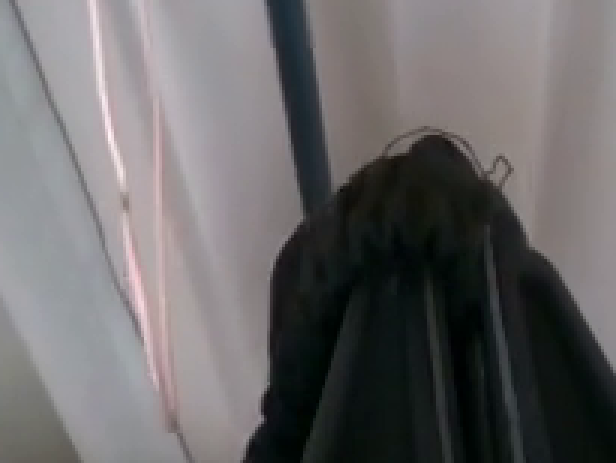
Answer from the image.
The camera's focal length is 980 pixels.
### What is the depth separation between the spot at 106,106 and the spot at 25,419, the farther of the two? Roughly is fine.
410 mm

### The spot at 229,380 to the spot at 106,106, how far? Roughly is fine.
416 mm

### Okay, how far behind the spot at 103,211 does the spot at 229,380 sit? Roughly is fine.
170 mm

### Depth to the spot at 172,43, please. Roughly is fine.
840 mm

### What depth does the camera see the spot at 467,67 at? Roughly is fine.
812 mm

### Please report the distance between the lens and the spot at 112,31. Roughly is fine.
914 mm

